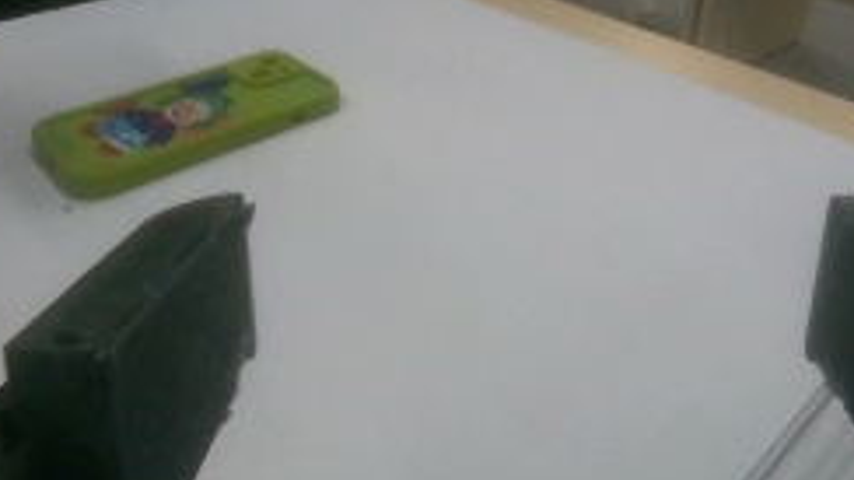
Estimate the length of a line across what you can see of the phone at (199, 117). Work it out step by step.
True span ≈ 15.6 cm
Endpoints: (43, 166), (331, 77)
Span in the image = √((331 - 43)² + (166 - 77)²) = 301 px
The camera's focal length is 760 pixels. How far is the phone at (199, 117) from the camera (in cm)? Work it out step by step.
Distance from the camera = focal length · true span / span in the image = 760 · 15.6 / 301 = 39.4 cm
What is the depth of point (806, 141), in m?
0.42
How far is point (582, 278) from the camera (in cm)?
31.7
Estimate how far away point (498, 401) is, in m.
0.26
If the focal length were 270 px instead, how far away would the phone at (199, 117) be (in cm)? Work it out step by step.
Distance from the camera = focal length · true span / span in the image = 270 · 15.6 / 301 = 14.0 cm
